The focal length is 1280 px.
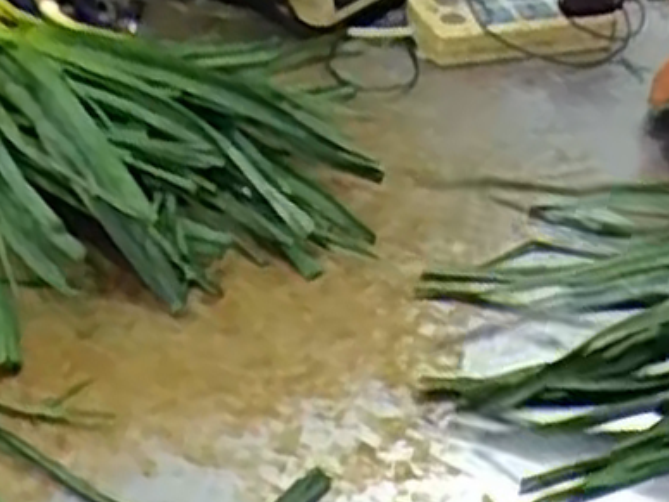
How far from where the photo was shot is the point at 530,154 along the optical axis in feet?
3.42

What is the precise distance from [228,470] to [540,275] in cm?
28.0

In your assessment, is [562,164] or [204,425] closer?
[204,425]

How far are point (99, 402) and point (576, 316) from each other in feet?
1.07

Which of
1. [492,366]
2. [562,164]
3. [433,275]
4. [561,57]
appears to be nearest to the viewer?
[492,366]

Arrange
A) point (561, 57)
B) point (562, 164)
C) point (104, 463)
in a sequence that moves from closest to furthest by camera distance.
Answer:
point (104, 463) < point (562, 164) < point (561, 57)

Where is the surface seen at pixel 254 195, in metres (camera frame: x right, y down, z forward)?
(-0.058, -0.040, 0.932)

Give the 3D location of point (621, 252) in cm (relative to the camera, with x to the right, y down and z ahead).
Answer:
(20.4, 0.1, 91.2)

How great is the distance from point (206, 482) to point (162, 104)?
331 millimetres

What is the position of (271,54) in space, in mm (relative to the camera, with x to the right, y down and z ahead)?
(-53, -167, 1087)

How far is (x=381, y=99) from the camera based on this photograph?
1.10 metres

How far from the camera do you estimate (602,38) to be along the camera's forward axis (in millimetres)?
1162

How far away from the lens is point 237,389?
2.651ft

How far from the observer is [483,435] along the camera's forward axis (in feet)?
2.65

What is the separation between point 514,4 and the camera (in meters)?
1.17

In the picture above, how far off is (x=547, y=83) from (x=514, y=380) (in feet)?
1.34

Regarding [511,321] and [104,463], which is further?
[511,321]

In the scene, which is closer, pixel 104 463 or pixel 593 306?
pixel 104 463

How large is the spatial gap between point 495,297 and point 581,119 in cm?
25.2

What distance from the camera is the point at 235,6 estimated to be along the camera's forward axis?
1213 millimetres

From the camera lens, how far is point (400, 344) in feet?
2.80

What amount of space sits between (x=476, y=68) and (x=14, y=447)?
56.5cm

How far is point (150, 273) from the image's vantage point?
0.88m
